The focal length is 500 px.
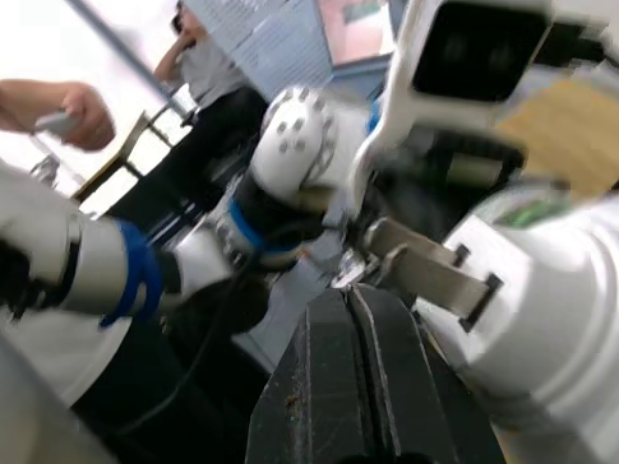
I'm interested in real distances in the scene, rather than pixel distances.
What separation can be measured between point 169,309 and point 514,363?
0.309m

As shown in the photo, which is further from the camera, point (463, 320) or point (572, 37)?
point (572, 37)

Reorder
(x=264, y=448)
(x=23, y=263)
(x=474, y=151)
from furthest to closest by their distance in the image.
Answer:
1. (x=23, y=263)
2. (x=474, y=151)
3. (x=264, y=448)

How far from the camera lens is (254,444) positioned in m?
0.065

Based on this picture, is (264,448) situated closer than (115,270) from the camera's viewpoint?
Yes

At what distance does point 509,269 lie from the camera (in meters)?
0.079

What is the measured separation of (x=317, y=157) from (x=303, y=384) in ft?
0.832

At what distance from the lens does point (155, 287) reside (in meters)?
0.332

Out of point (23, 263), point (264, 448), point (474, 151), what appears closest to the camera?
point (264, 448)

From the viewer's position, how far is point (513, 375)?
0.077 m

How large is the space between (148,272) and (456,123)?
0.738 feet

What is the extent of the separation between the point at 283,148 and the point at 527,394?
25.6cm

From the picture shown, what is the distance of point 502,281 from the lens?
0.079 metres

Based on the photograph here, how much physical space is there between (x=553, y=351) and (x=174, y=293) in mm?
306

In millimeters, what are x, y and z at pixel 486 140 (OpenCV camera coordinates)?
(65, -33, 184)

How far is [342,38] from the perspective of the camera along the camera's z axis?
115.7cm

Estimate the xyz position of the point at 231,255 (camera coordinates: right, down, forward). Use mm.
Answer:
(-58, 18, 372)

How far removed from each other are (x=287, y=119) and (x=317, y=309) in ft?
0.816

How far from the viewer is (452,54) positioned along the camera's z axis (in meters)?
0.179

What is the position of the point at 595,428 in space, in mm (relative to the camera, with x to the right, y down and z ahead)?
(43, 30, 74)

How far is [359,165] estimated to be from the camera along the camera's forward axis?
0.698 ft

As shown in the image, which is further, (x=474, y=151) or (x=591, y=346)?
(x=474, y=151)

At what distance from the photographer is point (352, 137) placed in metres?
0.306
